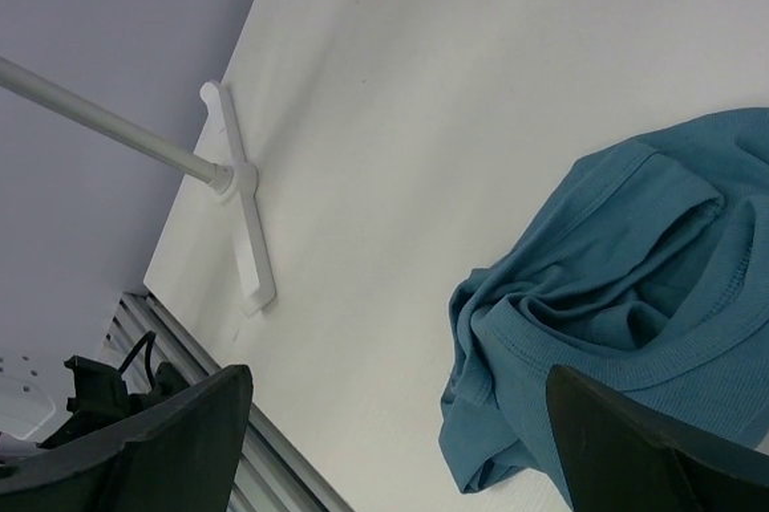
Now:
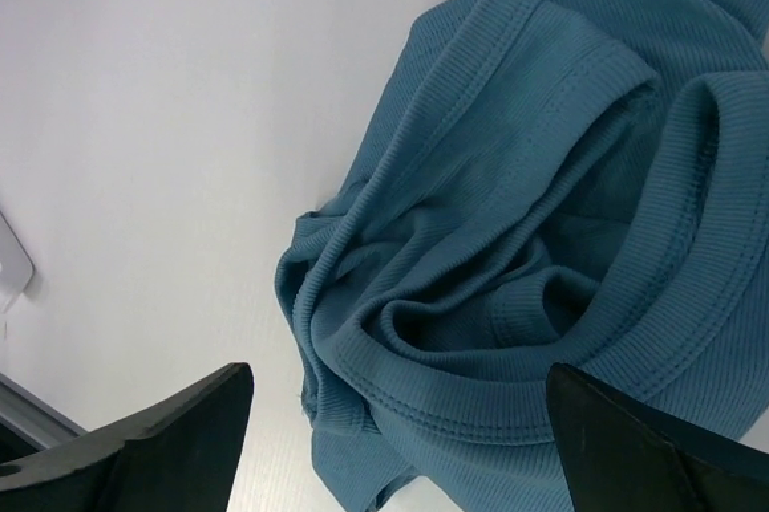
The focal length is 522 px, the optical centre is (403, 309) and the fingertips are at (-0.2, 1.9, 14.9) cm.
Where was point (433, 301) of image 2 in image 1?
[556, 309]
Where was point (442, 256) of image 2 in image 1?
[566, 288]
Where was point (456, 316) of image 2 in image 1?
[570, 325]
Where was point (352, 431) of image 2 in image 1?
[479, 399]
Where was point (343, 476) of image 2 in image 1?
[460, 447]
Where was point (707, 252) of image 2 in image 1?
[743, 301]
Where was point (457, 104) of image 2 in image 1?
[592, 203]
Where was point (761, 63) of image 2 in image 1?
out of view
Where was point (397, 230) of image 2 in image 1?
[539, 277]
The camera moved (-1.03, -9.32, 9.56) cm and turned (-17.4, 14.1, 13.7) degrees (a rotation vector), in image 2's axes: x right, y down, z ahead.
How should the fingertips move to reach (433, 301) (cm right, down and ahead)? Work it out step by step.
In image 1: (556, 309)
Lens distortion: small
Corrected for the turn = (556, 309) rotated by (17.4, -14.1, -13.7) degrees = (405, 127)
Parallax in y = 127 − 301 = -174 px
Pixels from centre = 127 − 309 = -182 px
Depth = (focal length × move down − pixels from centre × move ahead) ÷ parallax = (522 × (-9.32) − (-182) × 9.56) ÷ (-174) = (-4865.04 − (-1739.92)) ÷ (-174) = -3125.12 ÷ (-174) = 18.0 cm
Right of the camera = (x − centre x) × depth ÷ focal length = (433 − 403) × 18.0 ÷ 522 = 1.0 cm
Down from the camera = (y − centre y) × depth ÷ focal length = (301 − 309) × 18.0 ÷ 522 = -0.3 cm
Offset = (right, down, depth) − fingertips = (1.0, -0.3, 18.0) − (-0.2, 1.9, 14.9) = (1.2, -2.2, 3.1) cm
Would closing now pinch that exact spot? no
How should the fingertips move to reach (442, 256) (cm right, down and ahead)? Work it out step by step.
In image 1: (566, 288)
Lens distortion: small
Corrected for the turn = (566, 288) rotated by (17.4, -14.1, -13.7) degrees = (410, 103)
Parallax in y = 103 − 256 = -153 px
Pixels from centre = 103 − 309 = -206 px
Depth = (focal length × move down − pixels from centre × move ahead) ÷ parallax = (522 × (-9.32) − (-206) × 9.56) ÷ (-153) = (-4865.04 − (-1969.36)) ÷ (-153) = -2895.68 ÷ (-153) = 18.9 cm
Right of the camera = (x − centre x) × depth ÷ focal length = (442 − 403) × 18.9 ÷ 522 = 1.4 cm
Down from the camera = (y − centre y) × depth ÷ focal length = (256 − 309) × 18.9 ÷ 522 = -1.9 cm
Offset = (right, down, depth) − fingertips = (1.4, -1.9, 18.9) − (-0.2, 1.9, 14.9) = (1.6, -3.8, 4.0) cm
Would closing now pinch that exact spot? no
